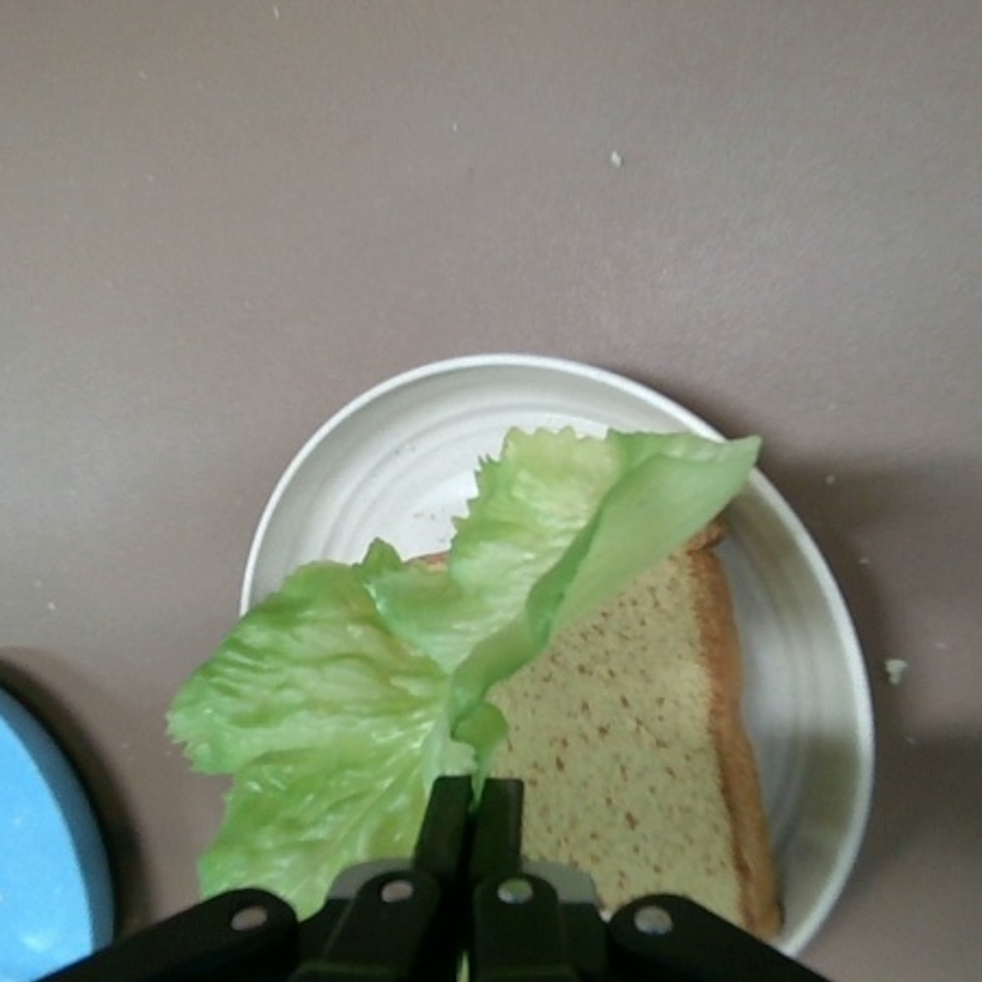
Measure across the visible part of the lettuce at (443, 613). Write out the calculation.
Actual size ≈ 11.7 cm
Edge pixels: (201, 863), (619, 433)
Size in pixels = √((619 - 201)² + (863 - 433)²) = 600 px
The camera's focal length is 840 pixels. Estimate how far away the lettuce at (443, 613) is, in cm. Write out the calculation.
Depth = focal length × actual size / size in pixels = 840 × 11.7 / 600 = 16.4 cm
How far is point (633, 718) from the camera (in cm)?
22.6
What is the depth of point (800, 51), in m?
0.21
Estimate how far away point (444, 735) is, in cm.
15.3
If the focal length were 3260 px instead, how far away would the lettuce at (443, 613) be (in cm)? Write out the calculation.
Depth = focal length × actual size / size in pixels = 3260 × 11.7 / 600 = 63.6 cm
